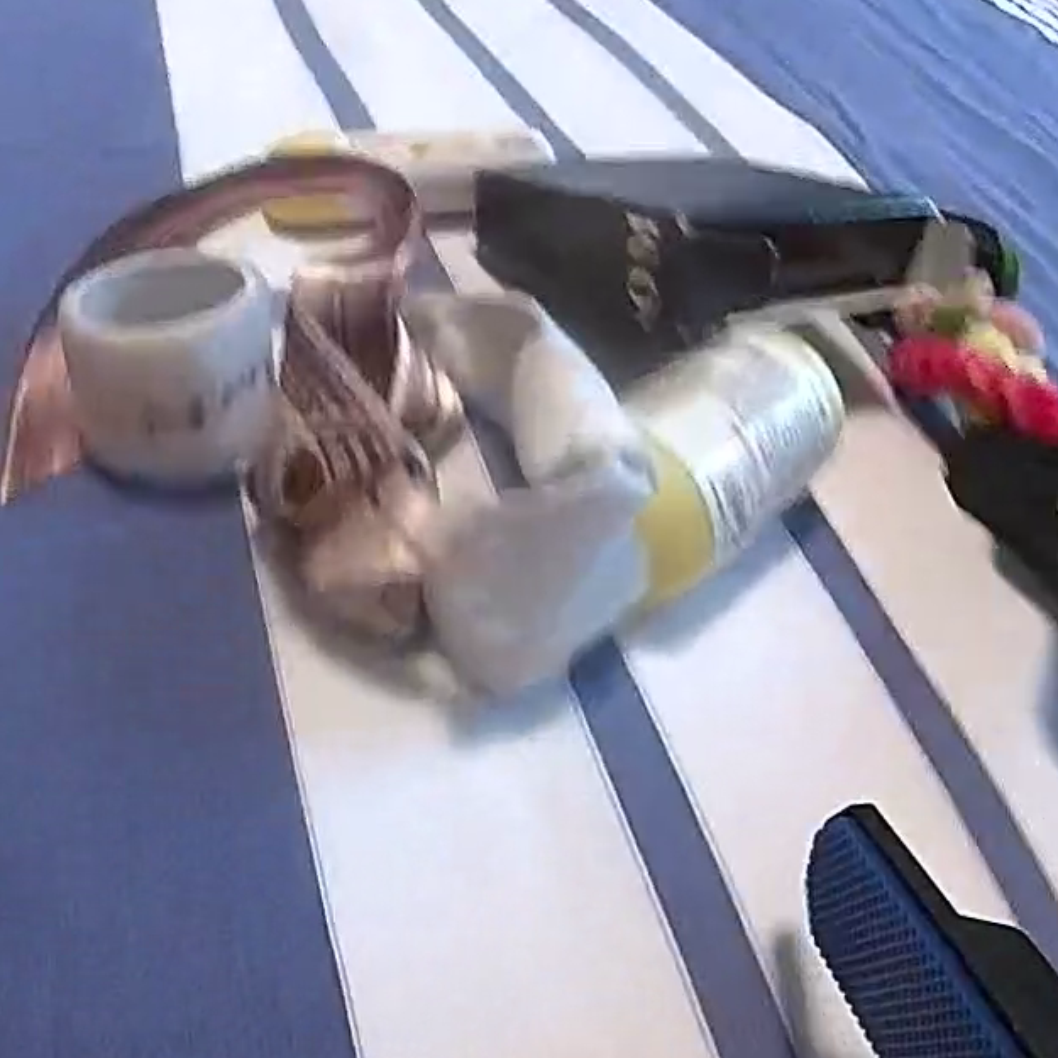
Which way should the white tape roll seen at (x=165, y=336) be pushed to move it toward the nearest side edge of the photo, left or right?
Left
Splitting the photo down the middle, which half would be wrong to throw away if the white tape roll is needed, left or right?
Left
